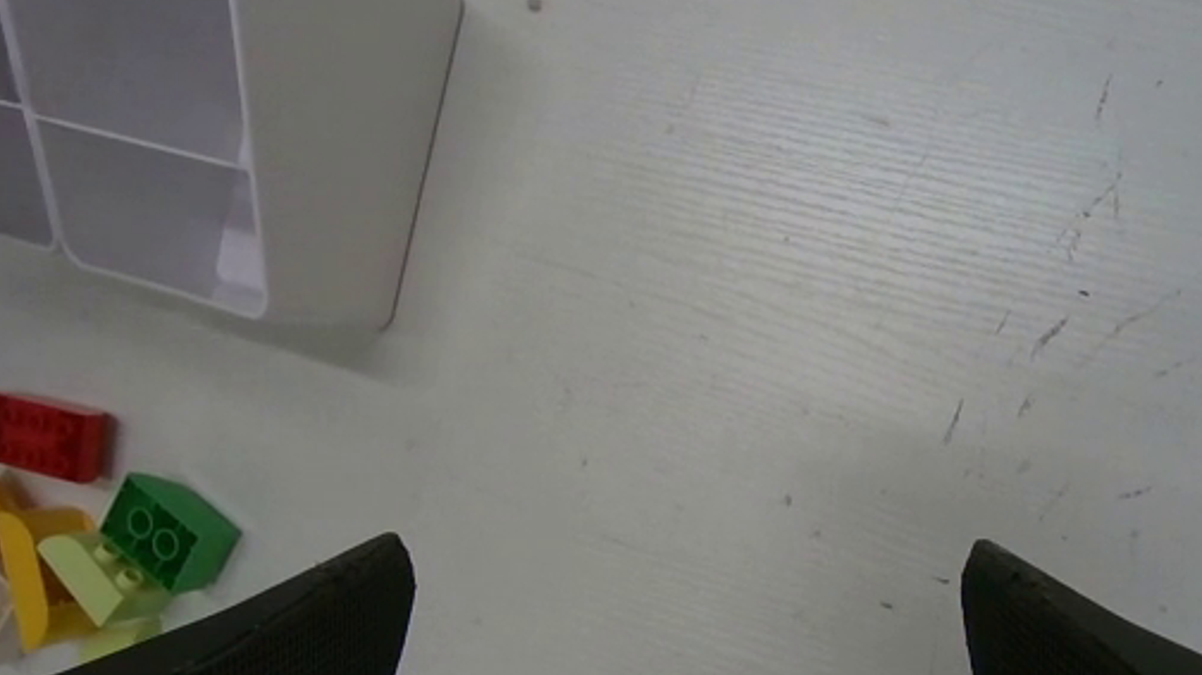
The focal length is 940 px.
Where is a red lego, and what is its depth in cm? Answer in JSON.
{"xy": [32, 432], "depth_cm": 41.5}
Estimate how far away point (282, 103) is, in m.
0.296
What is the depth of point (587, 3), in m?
0.359
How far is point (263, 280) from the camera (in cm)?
31.3
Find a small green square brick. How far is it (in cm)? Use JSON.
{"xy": [163, 525], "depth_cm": 39.9}
